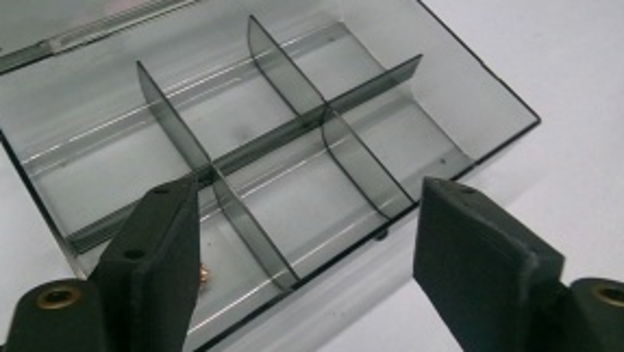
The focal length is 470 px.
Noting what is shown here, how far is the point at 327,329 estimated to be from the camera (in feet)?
0.61

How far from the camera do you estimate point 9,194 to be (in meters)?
0.18

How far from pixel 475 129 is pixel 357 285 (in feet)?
0.30

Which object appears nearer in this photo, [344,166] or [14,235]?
[14,235]

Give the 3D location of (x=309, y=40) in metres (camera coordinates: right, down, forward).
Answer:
(-0.002, -0.072, 0.256)

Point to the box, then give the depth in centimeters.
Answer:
(470, 72), 21.5 centimeters

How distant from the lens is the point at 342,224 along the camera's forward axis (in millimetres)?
208

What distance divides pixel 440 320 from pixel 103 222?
14.4 cm

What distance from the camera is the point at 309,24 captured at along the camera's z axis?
26.0 centimetres

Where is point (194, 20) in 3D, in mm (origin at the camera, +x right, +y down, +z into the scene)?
(-52, -68, 209)

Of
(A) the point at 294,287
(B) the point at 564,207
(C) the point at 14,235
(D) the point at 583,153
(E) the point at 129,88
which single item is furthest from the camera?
(D) the point at 583,153

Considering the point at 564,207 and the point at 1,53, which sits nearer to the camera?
the point at 1,53

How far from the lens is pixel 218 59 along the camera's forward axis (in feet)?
0.78

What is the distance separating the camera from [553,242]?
228mm

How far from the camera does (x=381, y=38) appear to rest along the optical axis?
0.820 feet

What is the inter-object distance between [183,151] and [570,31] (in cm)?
25.1

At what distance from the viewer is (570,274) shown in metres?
0.22

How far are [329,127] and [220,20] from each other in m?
0.07
